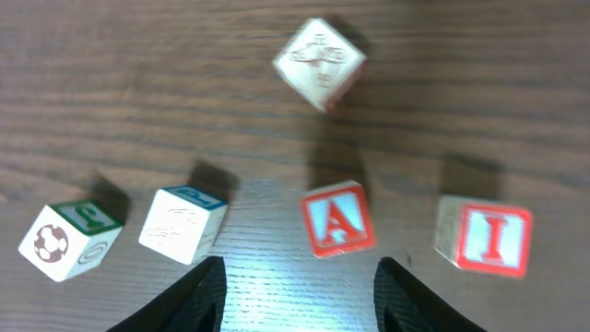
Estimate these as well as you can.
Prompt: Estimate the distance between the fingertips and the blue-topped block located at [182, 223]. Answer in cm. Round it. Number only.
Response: 8

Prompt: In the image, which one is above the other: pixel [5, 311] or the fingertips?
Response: the fingertips

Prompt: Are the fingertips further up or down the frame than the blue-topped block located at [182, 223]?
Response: down

